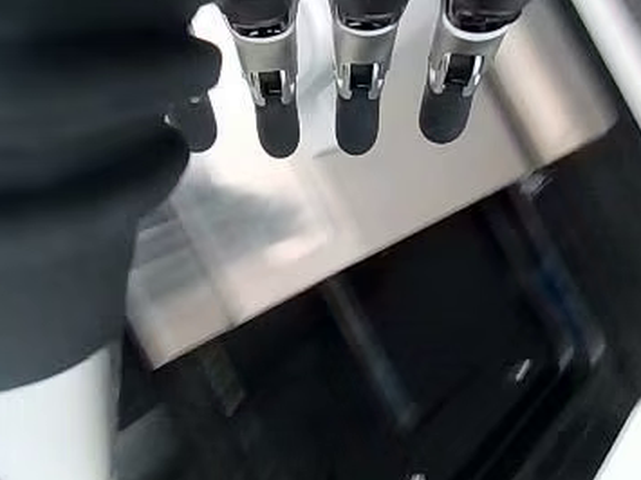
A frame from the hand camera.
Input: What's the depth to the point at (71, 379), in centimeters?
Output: 6.9
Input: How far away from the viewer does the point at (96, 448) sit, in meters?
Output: 0.081
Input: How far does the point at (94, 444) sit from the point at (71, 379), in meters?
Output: 0.015
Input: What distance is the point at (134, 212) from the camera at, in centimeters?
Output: 6.1
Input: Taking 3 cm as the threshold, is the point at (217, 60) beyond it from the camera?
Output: yes
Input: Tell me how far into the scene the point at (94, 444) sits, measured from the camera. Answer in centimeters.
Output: 7.9
